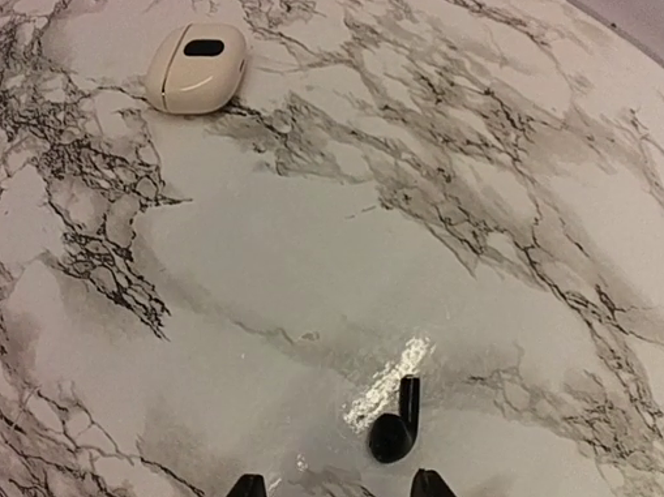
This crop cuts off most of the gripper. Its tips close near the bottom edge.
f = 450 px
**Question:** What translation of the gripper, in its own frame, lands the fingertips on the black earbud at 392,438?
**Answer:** 0.7 inches right / 0.9 inches down / 1.5 inches forward

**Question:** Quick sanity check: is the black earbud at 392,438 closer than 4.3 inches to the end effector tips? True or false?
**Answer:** True

